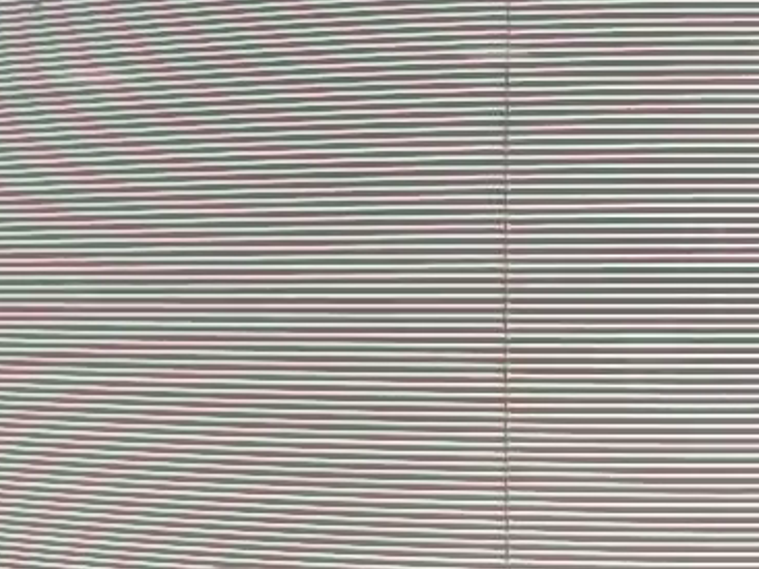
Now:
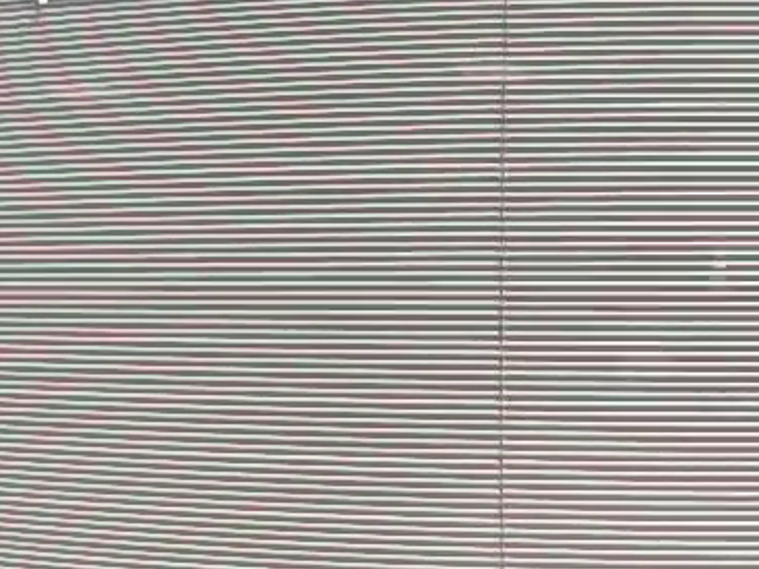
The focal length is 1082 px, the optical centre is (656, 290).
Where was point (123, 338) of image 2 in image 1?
[127, 322]
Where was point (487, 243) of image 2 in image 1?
[491, 225]
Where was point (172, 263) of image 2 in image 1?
[176, 247]
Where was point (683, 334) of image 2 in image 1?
[688, 316]
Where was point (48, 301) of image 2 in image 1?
[52, 285]
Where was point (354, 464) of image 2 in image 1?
[359, 447]
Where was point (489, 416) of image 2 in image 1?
[493, 399]
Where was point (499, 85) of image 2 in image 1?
[503, 67]
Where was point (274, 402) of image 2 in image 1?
[278, 385]
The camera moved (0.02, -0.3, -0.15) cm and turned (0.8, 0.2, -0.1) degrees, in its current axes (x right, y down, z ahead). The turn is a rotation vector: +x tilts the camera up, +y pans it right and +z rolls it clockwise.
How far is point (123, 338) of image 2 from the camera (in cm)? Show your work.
Match in image 1: (127, 322)
Lens distortion: too large to triangulate
Depth ≈ 111.0 cm
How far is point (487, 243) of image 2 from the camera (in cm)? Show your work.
Match in image 1: (491, 225)
Lens distortion: small
With the camera's turn undone = (491, 225) rotated by (-0.8, -0.2, 0.1) degrees = (487, 240)
Shift in y = 240 − 243 = -3 px, too small to triangulate
Depth ≈ 109.2 cm
